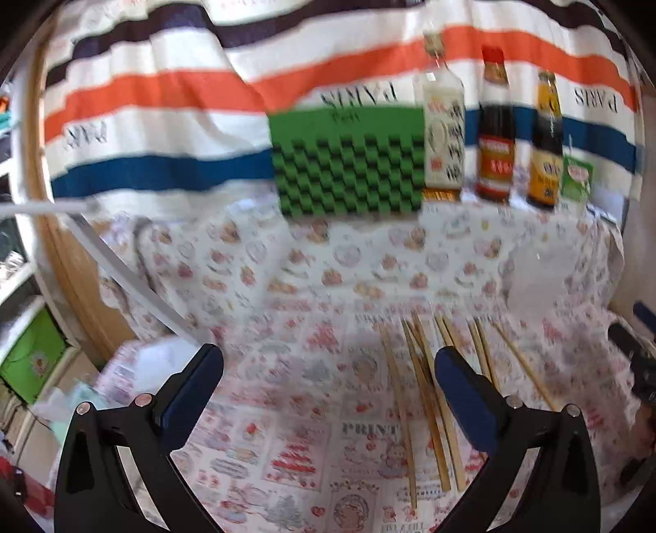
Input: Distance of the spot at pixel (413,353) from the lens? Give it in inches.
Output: Somewhere near 11.0 in.
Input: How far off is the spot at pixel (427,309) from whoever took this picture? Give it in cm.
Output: Depth: 34.8 cm.
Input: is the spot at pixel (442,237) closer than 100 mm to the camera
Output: No.
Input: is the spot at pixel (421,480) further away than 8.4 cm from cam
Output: Yes.
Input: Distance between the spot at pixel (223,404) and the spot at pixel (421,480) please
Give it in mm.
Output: They're about 219 mm apart.
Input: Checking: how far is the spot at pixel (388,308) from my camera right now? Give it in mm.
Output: It's roughly 359 mm from the lens.
